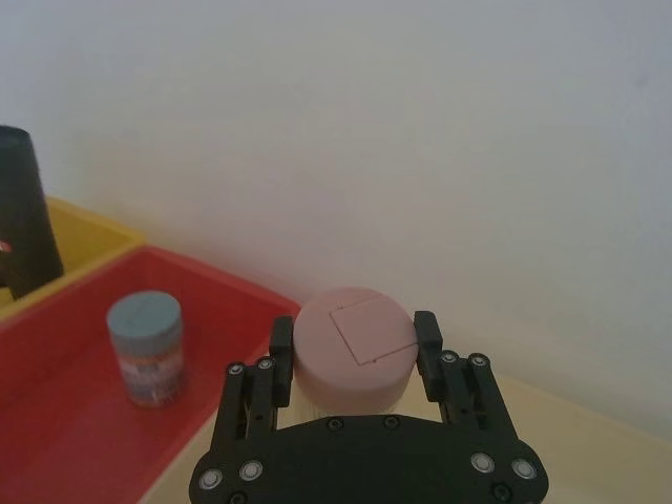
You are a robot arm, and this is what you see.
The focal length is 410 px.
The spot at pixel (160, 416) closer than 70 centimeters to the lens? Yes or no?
yes

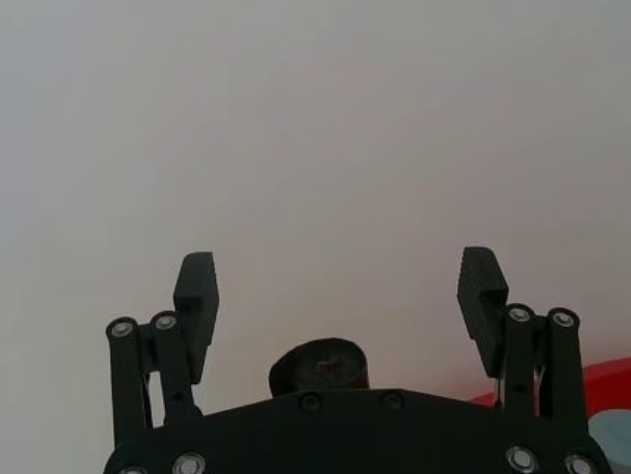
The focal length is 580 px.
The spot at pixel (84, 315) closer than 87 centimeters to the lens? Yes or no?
yes

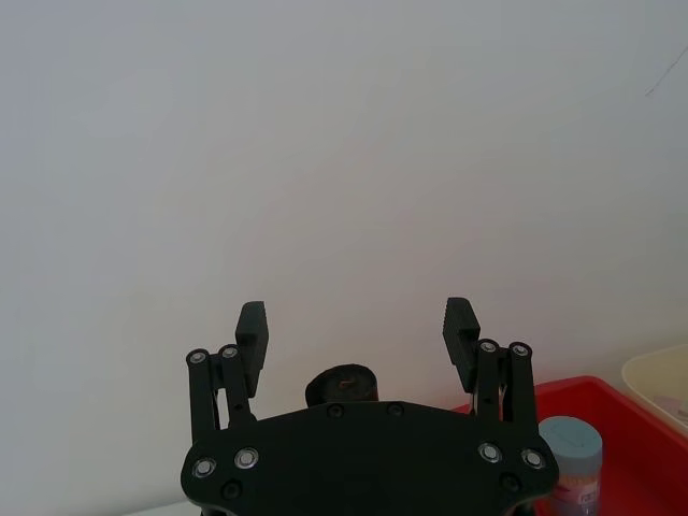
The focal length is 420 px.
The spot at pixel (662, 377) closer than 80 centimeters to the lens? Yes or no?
yes

